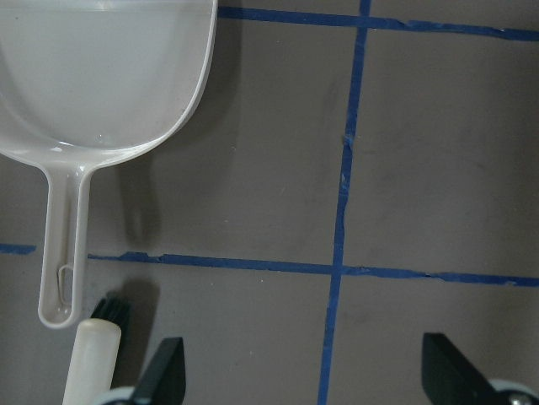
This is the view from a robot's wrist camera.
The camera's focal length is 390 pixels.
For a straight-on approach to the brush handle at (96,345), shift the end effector 176 millimetres to the left and 99 millimetres down.
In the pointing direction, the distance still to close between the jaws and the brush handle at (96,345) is 196 millimetres.
